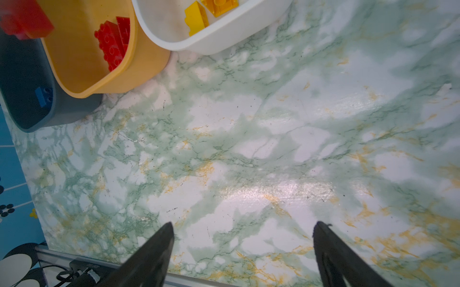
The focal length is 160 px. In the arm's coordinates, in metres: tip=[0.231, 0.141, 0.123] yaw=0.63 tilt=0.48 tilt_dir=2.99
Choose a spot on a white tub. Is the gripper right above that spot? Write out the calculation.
White tub: at (160, 15)
Where the gripper would land: (270, 170)
Offset right in the picture ≈ -0.116 m
Offset up in the picture ≈ 0.165 m
Picture right, in the arm's axes = (cos(yaw), sin(yaw)) = (cos(0.63), sin(0.63)) = (0.808, 0.589)
Picture up, in the arm's axes = (-sin(yaw), cos(yaw)) = (-0.589, 0.808)
Move = offset right · picture right + offset up · picture up = -0.116 · (0.808, 0.589) + 0.165 · (-0.589, 0.808) = (-0.191, 0.065) m
Target = tip + move = (0.231, 0.141) + (-0.191, 0.065) = (0.040, 0.206) m
Distance to move = √((-0.191)² + 0.065²) = 0.202 m
Lined up (within 0.02 m)? 0.202 ≥ 0.02, so no
